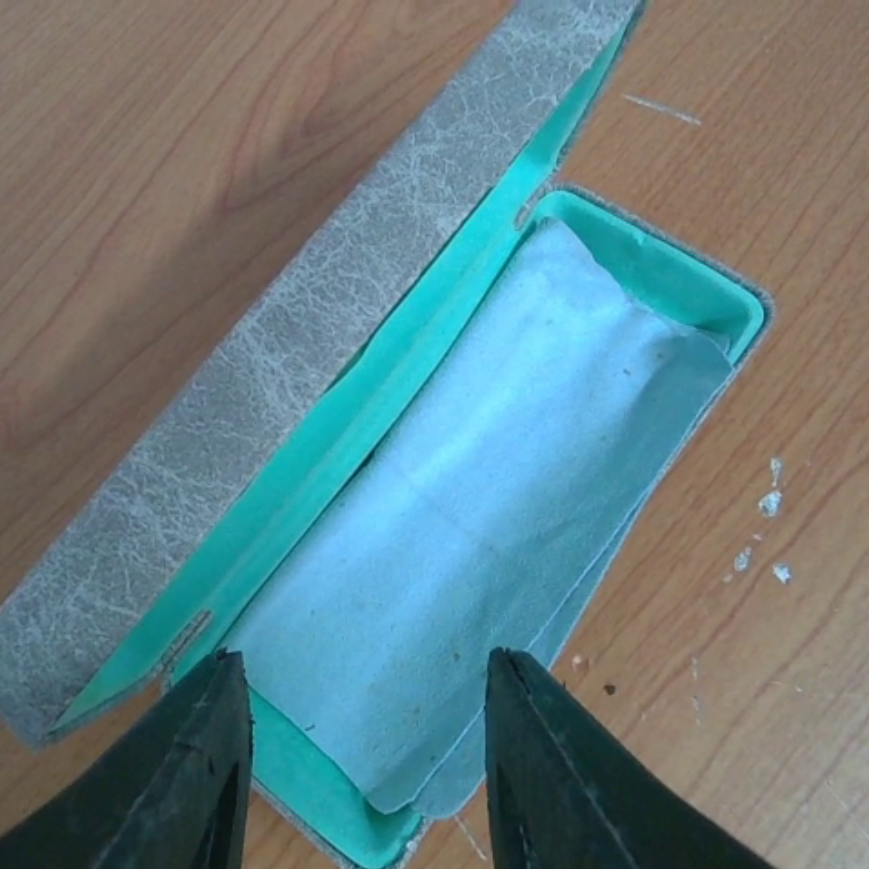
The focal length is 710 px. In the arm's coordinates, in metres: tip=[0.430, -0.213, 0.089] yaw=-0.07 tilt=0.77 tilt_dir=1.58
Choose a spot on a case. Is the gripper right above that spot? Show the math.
Case: at (271, 400)
Going straight down, the gripper lands at: (391, 692)
Offset right in the picture ≈ -0.013 m
Offset up in the picture ≈ 0.041 m
Picture right, in the arm's axes = (cos(yaw), sin(yaw)) = (cos(-0.07), sin(-0.07)) = (0.998, -0.070)
Picture up, in the arm's axes = (-sin(yaw), cos(yaw)) = (0.070, 0.998)
Move = offset right × picture right + offset up × picture up = -0.013 × (0.998, -0.070) + 0.041 × (0.070, 0.998) = (-0.010, 0.042) m
Target = tip + move = (0.430, -0.213) + (-0.010, 0.042) = (0.420, -0.171) m
Distance to move = √((-0.010)² + 0.042²) = 0.043 m
Lined up (within 0.02 m)? 0.043 ≥ 0.02, so no
